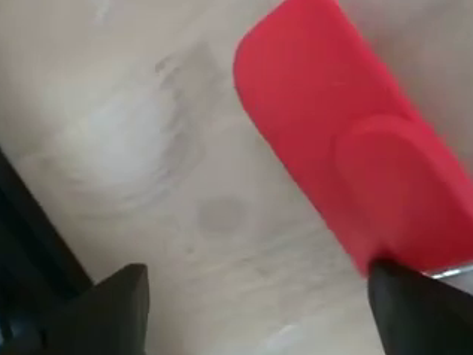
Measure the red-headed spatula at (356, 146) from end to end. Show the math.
True size ≈ 6.6 cm
Edges: (260, 21), (454, 274)
Apparent size = √((454 - 260)² + (274 - 21)²) = 319 px
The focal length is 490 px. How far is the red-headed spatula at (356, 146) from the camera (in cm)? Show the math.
Depth = focal length · true size / apparent size = 490 · 6.6 / 319 = 10.1 cm
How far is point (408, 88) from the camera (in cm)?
10.0
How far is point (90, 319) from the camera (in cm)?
7.6
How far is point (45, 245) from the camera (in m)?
0.144
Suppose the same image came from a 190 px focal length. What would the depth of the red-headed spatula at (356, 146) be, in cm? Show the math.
Depth = focal length · true size / apparent size = 190 · 6.6 / 319 = 3.9 cm
